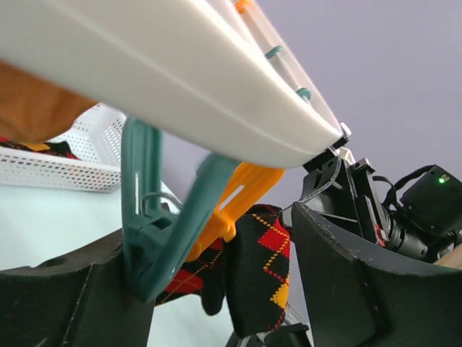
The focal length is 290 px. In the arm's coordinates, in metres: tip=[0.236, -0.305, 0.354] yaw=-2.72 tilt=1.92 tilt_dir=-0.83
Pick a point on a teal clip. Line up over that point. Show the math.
Teal clip: pixel (159, 236)
Where the gripper would land: below the picture
Gap right in the picture ≈ -0.031 m
Gap up in the picture ≈ -0.056 m (as if seen from straight overhead; perspective puts the point's pixel above the landing spot)
Picture right, in the arm's axes = (cos(yaw), sin(yaw)) = (cos(-2.72), sin(-2.72)) = (-0.912, -0.409)
Picture up, in the arm's axes = (-sin(yaw), cos(yaw)) = (0.409, -0.912)
Move = gap right × picture right + gap up × picture up = -0.031 × (-0.912, -0.409) + (-0.056) × (0.409, -0.912) = (0.005, 0.064) m
Goal = tip + move = (0.236, -0.305) + (0.005, 0.064) = (0.241, -0.241) m
Length of the move = √(0.005² + 0.064²) = 0.064 m
Lined up to begin with (within 0.02 m)? 0.064 ≥ 0.02, so no
